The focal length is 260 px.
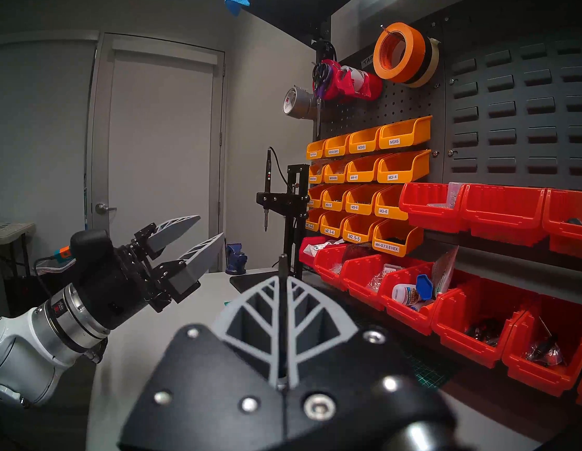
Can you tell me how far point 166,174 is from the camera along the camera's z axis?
6.818ft

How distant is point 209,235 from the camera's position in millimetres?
2333

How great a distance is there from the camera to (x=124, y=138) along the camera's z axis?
187.8 cm

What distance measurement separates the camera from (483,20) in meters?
0.38

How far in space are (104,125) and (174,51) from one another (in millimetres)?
853

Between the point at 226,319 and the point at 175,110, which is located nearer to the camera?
the point at 226,319

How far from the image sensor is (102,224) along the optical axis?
190.2 cm

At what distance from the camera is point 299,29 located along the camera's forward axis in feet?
2.64

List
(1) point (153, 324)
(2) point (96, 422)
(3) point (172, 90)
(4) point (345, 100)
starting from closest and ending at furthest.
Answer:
(2) point (96, 422) < (1) point (153, 324) < (4) point (345, 100) < (3) point (172, 90)

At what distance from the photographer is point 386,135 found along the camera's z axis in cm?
55.6

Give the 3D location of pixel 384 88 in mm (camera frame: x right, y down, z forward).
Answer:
(248, -356, 626)

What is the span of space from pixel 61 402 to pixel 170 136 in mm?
1988

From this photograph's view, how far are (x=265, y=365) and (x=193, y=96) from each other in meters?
2.46

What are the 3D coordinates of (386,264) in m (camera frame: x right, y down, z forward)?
(0.204, 0.084, 0.540)

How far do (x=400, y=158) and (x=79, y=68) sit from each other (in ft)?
8.11

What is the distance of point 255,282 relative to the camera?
2.498ft

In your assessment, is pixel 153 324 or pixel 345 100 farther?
pixel 345 100

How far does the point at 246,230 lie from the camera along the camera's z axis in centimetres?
187.3

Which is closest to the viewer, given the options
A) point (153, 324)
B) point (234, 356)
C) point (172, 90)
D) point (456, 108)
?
point (234, 356)

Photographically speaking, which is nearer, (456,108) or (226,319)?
(226,319)

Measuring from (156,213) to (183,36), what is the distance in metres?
1.56

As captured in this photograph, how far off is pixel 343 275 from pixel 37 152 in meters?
2.45

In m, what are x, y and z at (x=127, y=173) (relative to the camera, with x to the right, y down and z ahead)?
(-1.345, -0.422, 1.936)
